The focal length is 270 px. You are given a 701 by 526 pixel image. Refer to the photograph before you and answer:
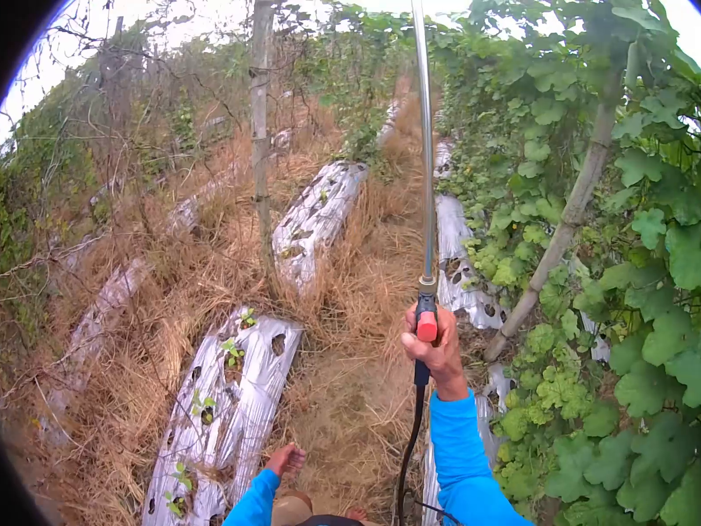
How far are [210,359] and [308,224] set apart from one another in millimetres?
1453

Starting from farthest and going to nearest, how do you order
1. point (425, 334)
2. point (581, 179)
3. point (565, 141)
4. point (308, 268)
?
point (308, 268)
point (565, 141)
point (581, 179)
point (425, 334)

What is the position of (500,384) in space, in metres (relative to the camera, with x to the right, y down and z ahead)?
(0.901, 0.740, 1.324)

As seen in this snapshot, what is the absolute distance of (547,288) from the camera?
1032 millimetres

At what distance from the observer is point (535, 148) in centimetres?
109.7

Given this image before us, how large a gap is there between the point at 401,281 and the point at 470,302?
0.567 m

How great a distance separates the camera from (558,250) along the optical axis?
3.195 ft

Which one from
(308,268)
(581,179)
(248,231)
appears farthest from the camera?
(248,231)

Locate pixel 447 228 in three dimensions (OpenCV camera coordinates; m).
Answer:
(0.942, -0.346, 2.502)

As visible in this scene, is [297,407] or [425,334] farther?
[297,407]

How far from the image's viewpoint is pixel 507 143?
1.648m

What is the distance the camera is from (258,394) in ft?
4.142

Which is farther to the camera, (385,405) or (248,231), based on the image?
(248,231)

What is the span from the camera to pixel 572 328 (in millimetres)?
950

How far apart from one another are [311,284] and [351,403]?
806mm

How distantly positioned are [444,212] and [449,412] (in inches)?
104.52

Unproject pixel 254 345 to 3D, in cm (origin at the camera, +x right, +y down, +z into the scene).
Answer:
(-56.0, 46.3, 141.9)

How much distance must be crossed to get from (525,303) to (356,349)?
3.429ft

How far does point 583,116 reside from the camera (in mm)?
819

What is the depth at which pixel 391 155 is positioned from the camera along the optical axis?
3.586 m

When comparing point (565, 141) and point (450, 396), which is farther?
point (565, 141)

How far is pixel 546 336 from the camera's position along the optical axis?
3.222ft

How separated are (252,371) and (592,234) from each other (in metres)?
3.754
